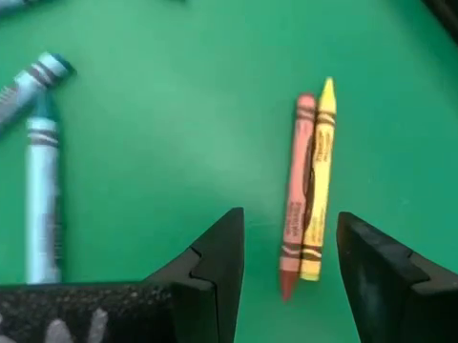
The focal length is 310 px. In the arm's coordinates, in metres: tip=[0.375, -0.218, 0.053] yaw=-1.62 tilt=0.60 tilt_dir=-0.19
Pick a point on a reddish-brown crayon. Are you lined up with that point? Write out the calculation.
Reddish-brown crayon: at (294, 191)
Spot straight below the gripper: (288, 227)
Error right in the picture ~ 0.002 m
Error up in the picture ~ 0.014 m
Picture right, in the arm's axes = (cos(yaw), sin(yaw)) = (cos(-1.62), sin(-1.62)) = (-0.049, -0.999)
Picture up, in the arm's axes = (-sin(yaw), cos(yaw)) = (0.999, -0.049)
Move = error right * picture right + error up * picture up = 0.002 * (-0.049, -0.999) + 0.014 * (0.999, -0.049) = (0.014, -0.003) m
New position = tip + move = (0.375, -0.218) + (0.014, -0.003) = (0.389, -0.221) m
Distance to move = sqrt(0.014**2 + (-0.003)**2) = 0.014 m
Lined up (within 0.02 m)? 0.014 < 0.02, so yes
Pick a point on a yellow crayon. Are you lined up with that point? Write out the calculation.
Yellow crayon: at (318, 181)
Spot straight below the gripper: (288, 227)
Error right in the picture ~ 0.012 m
Error up in the picture ~ 0.019 m
Picture right, in the arm's axes = (cos(yaw), sin(yaw)) = (cos(-1.62), sin(-1.62)) = (-0.049, -0.999)
Picture up, in the arm's axes = (-sin(yaw), cos(yaw)) = (0.999, -0.049)
Move = error right * picture right + error up * picture up = 0.012 * (-0.049, -0.999) + 0.019 * (0.999, -0.049) = (0.018, -0.013) m
New position = tip + move = (0.375, -0.218) + (0.018, -0.013) = (0.393, -0.231) m
Distance to move = sqrt(0.018**2 + (-0.013)**2) = 0.022 m
Lined up (within 0.02 m)? 0.022 >= 0.02, so no
